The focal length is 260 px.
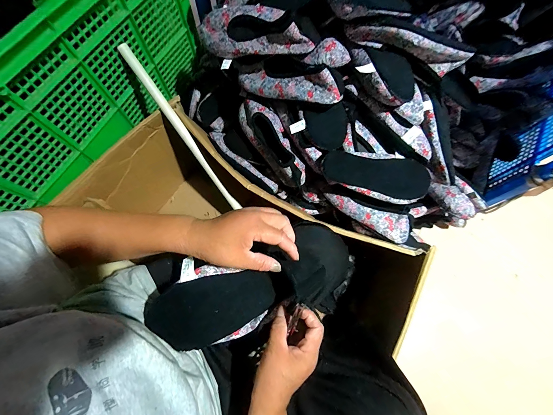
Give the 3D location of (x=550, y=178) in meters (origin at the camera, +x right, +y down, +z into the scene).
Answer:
(0.667, -0.070, 0.640)

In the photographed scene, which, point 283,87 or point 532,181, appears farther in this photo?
point 532,181

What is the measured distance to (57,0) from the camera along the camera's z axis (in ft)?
1.478

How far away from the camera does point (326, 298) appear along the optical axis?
0.754 m

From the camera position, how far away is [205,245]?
0.317 metres

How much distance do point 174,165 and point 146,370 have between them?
65.3 centimetres

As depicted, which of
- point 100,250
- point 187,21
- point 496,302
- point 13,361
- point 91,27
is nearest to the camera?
point 13,361

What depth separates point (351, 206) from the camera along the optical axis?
0.608 m

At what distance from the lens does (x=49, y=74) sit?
1.620 ft

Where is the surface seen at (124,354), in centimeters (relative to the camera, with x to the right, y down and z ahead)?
(-15.2, 14.7, 26.3)

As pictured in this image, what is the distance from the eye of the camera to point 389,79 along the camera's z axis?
1.673 ft

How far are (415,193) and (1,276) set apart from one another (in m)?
0.662

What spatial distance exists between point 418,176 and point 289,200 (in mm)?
311

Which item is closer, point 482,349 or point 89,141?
point 89,141

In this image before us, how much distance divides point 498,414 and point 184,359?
1.171m

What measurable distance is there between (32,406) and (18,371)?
0.026 meters

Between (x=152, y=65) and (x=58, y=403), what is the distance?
747 mm

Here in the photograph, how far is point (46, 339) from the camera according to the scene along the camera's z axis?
0.712 feet

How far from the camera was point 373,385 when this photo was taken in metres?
0.388

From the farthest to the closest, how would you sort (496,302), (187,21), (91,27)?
(496,302), (187,21), (91,27)

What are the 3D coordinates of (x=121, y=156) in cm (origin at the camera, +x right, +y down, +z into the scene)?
(-38.3, -12.6, 65.2)

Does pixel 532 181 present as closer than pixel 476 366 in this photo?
Yes

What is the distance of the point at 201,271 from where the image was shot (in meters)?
0.377
